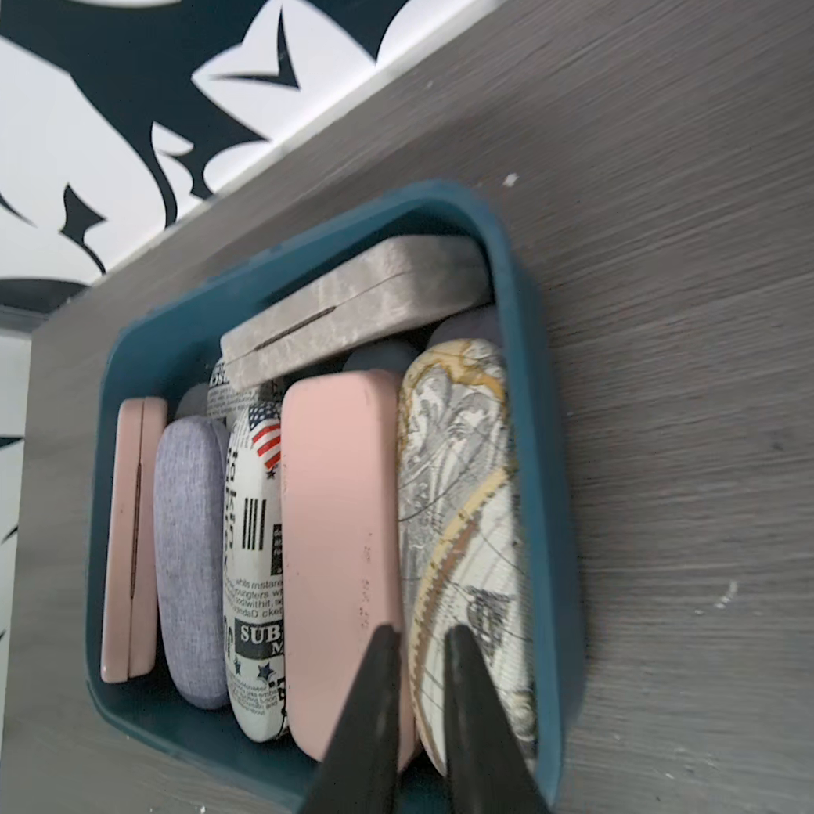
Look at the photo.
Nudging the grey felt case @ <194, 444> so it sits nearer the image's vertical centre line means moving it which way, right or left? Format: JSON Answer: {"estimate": "right"}
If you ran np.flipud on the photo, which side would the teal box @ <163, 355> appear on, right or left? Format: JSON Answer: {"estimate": "left"}
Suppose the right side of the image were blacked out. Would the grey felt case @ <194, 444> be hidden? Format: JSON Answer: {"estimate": "no"}
